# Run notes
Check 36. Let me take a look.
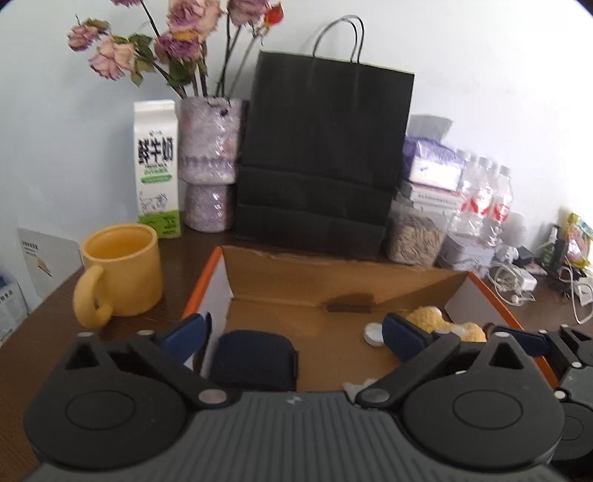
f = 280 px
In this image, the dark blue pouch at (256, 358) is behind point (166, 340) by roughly 11.9 centimeters.
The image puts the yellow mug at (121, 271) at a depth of 24.1 centimeters.
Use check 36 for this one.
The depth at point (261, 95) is 38.5 centimeters.
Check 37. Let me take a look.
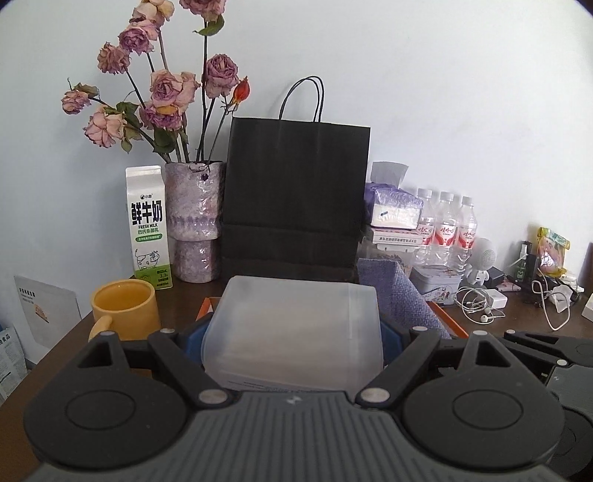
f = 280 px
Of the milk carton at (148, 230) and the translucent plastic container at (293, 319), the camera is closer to the translucent plastic container.
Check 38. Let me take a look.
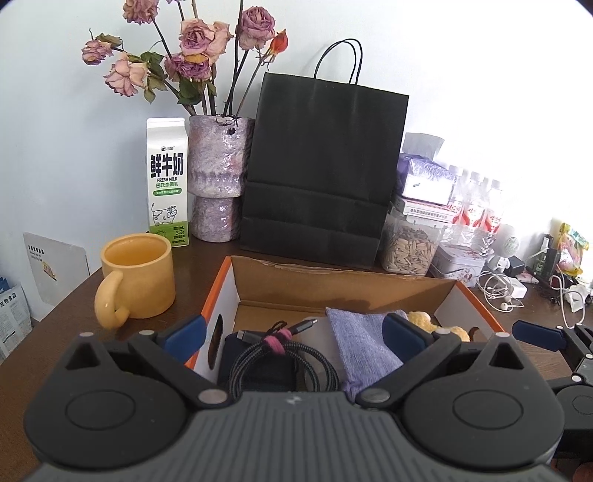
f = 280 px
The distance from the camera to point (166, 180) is 42.3 centimeters.
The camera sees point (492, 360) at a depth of 6.8 centimeters.
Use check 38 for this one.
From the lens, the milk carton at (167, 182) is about 42.5 centimeters away.
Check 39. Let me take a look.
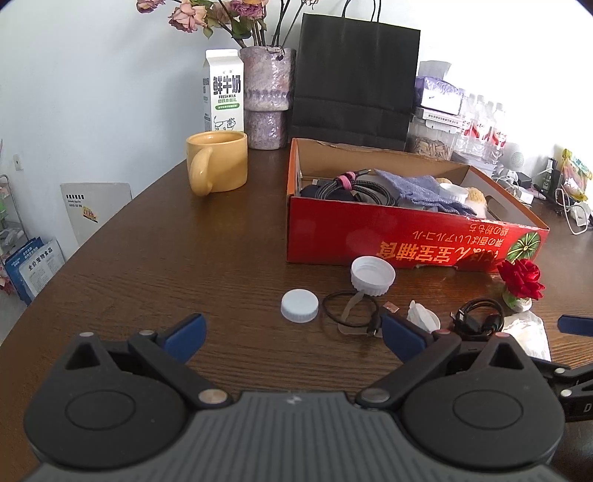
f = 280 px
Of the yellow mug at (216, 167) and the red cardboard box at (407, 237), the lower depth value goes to the red cardboard box.
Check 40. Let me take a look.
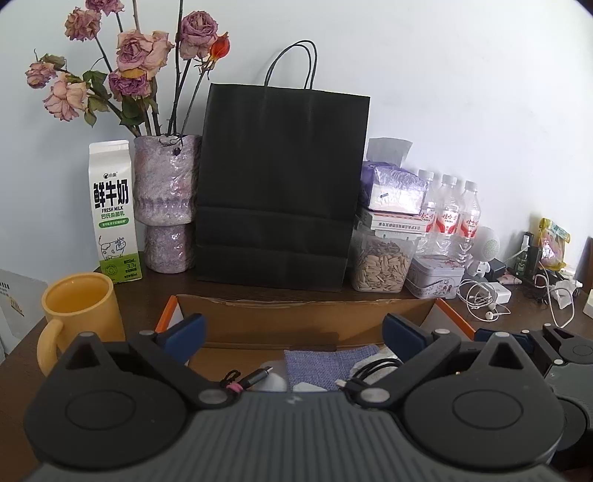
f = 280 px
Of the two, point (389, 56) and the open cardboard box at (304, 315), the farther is point (389, 56).
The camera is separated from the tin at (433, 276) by 45.4 centimeters.
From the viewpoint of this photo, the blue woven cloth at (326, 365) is 23.6 centimeters away.
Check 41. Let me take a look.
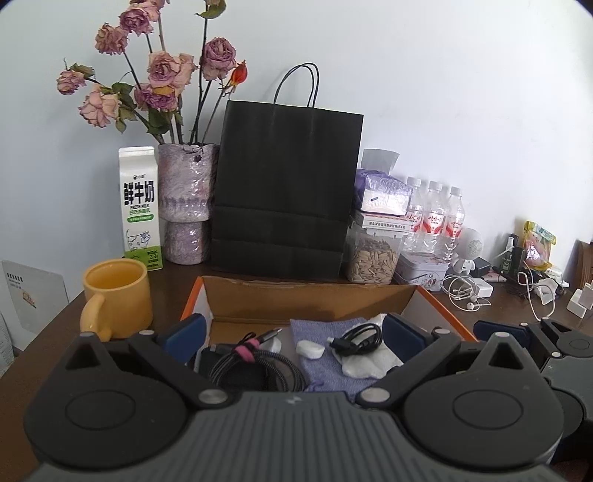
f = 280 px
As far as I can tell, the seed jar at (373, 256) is 53.0 centimeters from the camera.
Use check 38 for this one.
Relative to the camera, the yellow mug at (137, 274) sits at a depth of 27.3 centimeters.
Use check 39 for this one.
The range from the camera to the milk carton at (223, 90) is 47.7 centimeters.
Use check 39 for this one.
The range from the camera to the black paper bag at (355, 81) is 49.4 centimeters.
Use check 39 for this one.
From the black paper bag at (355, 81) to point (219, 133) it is 30.6 centimeters.
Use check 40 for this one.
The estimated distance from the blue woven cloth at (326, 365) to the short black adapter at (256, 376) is 6.8 centimeters.
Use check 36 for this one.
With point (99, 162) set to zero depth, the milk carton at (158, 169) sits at -16.1 centimeters.
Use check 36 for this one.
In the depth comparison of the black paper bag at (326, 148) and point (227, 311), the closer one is point (227, 311).
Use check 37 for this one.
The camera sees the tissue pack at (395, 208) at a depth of 46.3 centimeters.
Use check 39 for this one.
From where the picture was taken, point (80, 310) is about 19.3 centimeters away.
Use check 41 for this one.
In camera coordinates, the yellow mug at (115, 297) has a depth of 27.7 centimeters.
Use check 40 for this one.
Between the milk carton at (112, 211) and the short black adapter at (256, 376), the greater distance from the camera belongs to the milk carton.
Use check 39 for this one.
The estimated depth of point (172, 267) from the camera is 25.4 centimeters.
